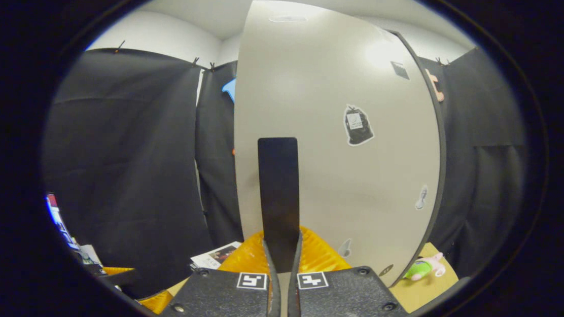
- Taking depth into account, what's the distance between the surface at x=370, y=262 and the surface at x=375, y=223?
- 8.4 centimetres.
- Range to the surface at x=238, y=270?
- 7.0 centimetres.
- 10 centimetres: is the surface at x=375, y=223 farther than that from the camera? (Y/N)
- Y.
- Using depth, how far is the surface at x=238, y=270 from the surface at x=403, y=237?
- 25.5 centimetres.
